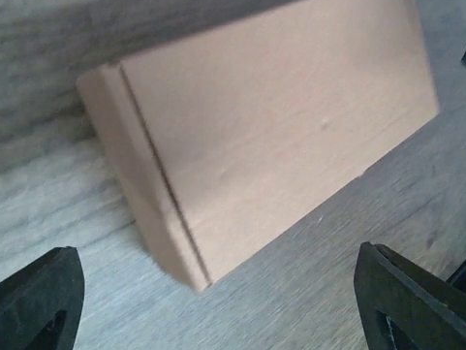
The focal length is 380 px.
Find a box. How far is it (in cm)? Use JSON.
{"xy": [231, 126], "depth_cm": 14.9}
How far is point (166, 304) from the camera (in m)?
0.19
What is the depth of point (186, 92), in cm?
13.9
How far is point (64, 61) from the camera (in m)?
0.17
